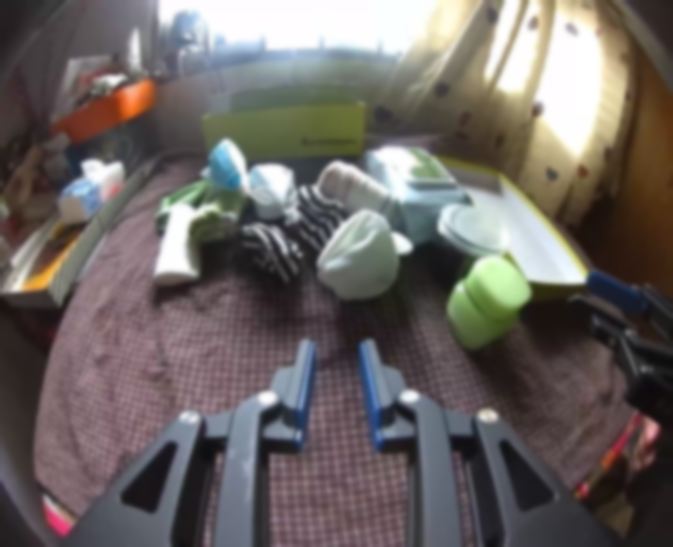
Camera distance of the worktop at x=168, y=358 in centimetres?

16.4 cm

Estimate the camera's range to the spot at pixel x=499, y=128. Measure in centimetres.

54.1 cm

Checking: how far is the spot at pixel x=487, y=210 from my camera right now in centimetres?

33.2 cm

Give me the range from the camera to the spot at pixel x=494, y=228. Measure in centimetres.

20.3 cm

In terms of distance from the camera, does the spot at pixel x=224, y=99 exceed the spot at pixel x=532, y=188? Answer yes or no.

no

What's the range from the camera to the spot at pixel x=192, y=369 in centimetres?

16.4 cm

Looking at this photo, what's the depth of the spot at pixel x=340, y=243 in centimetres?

19.0 cm

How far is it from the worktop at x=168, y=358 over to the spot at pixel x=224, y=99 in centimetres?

37.6 cm

